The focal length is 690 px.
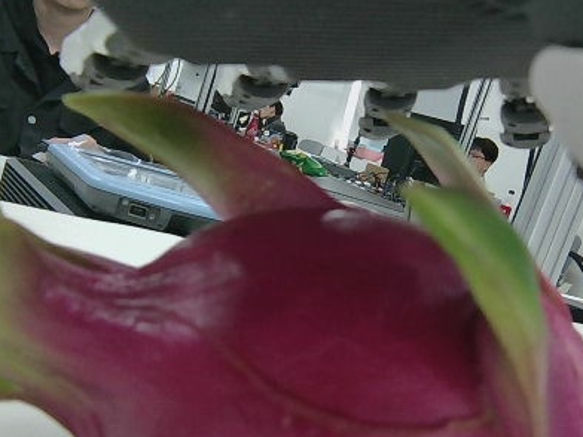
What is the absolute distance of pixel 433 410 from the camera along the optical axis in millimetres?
100

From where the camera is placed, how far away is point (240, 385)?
0.108 metres

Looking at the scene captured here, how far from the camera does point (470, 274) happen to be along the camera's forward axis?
9.7 cm

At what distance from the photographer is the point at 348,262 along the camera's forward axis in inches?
4.44

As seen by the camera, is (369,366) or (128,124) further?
(128,124)

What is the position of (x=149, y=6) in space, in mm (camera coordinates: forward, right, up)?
(92, -18, 28)

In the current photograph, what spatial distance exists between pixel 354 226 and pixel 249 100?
0.161 ft

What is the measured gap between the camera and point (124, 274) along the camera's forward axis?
13.0cm

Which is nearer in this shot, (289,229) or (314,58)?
(314,58)

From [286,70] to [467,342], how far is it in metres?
0.050

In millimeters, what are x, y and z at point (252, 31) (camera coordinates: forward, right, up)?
(94, -5, 25)

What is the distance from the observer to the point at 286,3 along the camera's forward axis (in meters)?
0.088

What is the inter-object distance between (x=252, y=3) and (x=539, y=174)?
0.642 meters

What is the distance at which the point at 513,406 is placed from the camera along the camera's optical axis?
102mm

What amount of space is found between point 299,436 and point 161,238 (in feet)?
1.345

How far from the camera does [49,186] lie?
66.1 centimetres

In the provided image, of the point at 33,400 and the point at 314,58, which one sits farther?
the point at 33,400

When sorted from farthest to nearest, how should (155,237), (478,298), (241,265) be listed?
(155,237), (241,265), (478,298)

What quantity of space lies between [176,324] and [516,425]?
0.058 metres

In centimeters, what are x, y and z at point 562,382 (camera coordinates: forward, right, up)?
(10.8, 4.4, -2.7)

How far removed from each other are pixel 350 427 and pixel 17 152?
1.338 meters

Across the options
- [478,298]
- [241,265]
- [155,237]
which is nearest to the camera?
[478,298]

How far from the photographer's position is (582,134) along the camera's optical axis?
81 millimetres
